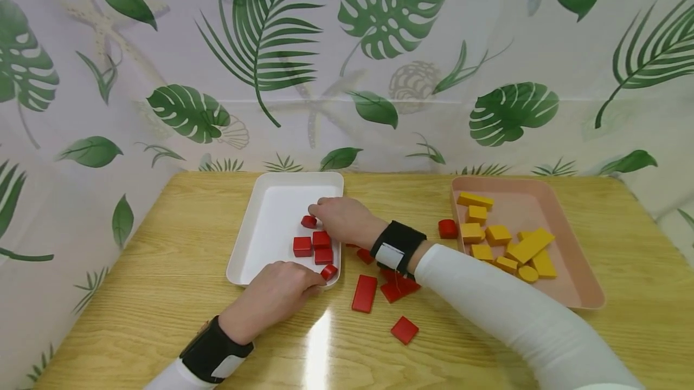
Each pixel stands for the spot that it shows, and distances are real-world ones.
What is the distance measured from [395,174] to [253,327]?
44.8 cm

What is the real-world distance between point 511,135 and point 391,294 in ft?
1.304

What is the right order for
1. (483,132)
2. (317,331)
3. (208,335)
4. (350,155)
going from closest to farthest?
(208,335)
(317,331)
(483,132)
(350,155)

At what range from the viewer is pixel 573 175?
0.612m

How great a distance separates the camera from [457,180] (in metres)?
0.567

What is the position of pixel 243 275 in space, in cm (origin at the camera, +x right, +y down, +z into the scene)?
(-16.6, 15.7, 49.3)

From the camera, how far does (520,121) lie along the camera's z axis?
1.653ft

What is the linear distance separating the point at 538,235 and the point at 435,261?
0.911ft

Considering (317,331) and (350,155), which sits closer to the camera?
(317,331)

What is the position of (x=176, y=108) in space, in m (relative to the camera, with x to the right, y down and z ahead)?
(-0.308, -0.182, 0.535)

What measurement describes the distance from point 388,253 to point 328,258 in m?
0.159

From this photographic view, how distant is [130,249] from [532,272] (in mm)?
725

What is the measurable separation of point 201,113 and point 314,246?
0.358 m

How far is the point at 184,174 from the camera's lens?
2.208 feet

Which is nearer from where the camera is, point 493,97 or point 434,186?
point 493,97

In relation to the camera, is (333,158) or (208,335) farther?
(333,158)

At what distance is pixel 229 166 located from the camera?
0.673m

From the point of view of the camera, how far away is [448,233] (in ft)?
1.680

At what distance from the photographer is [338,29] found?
1.312ft

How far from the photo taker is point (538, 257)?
0.465 meters

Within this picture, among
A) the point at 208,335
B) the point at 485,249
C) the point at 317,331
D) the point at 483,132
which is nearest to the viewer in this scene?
the point at 208,335

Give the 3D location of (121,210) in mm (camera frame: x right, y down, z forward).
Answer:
(-407, 34, 528)

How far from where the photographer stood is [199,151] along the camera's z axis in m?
0.631
